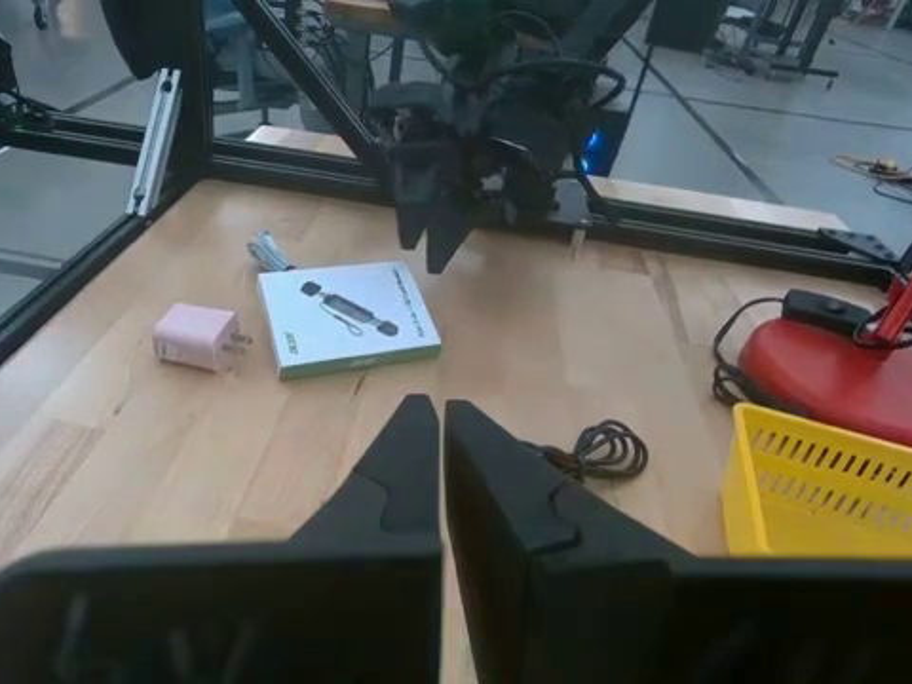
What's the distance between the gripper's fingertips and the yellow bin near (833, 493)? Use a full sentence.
The distance from the fingertips to the yellow bin is 35.4 cm.

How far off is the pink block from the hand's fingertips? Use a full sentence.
Right now, the pink block is 32.8 cm from the gripper tips.

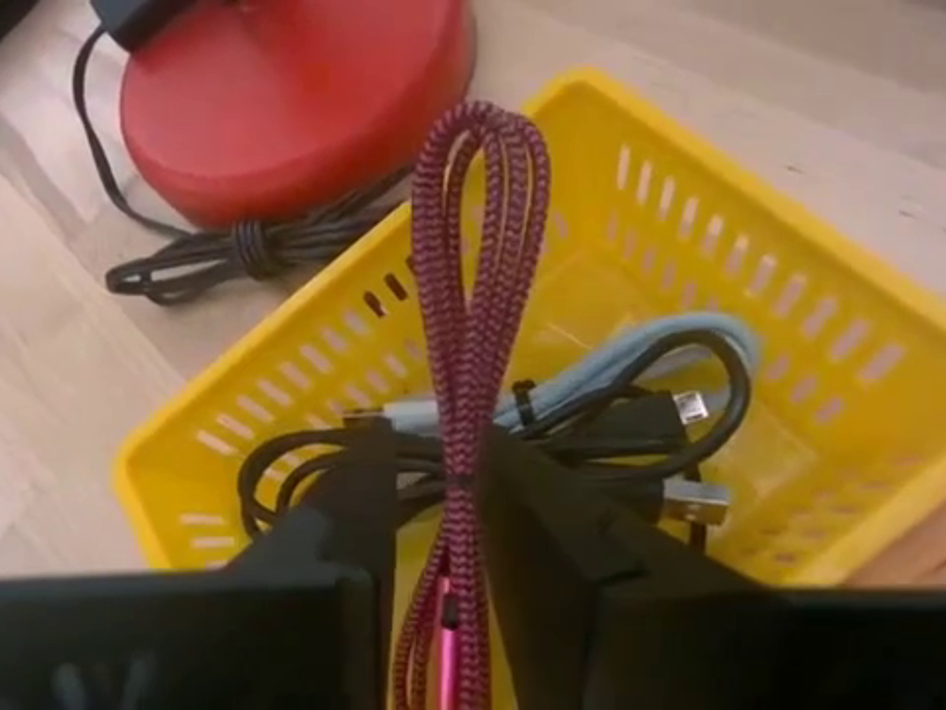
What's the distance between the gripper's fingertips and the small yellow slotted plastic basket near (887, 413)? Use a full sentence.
The distance from the fingertips to the small yellow slotted plastic basket is 8.9 cm.

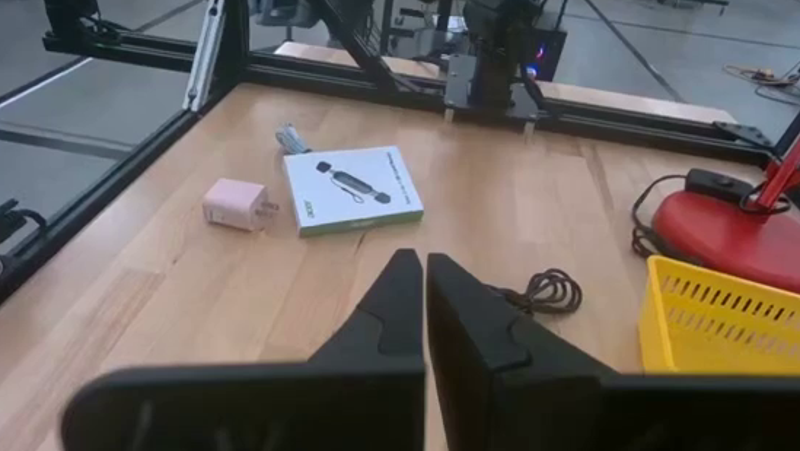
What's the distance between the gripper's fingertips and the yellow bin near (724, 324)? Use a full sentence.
The distance from the fingertips to the yellow bin is 35.5 cm.

